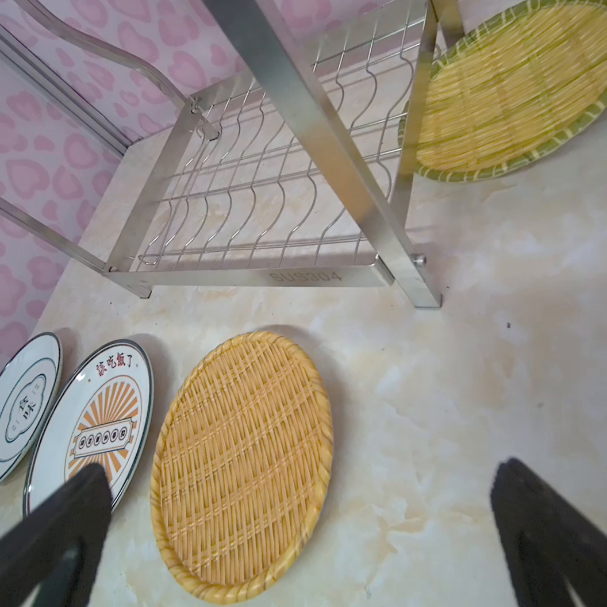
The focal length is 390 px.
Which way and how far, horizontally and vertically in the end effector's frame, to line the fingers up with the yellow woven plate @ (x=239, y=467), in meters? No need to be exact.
Left 0.05 m; down 0.18 m
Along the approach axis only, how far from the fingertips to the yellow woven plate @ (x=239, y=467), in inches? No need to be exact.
6 in
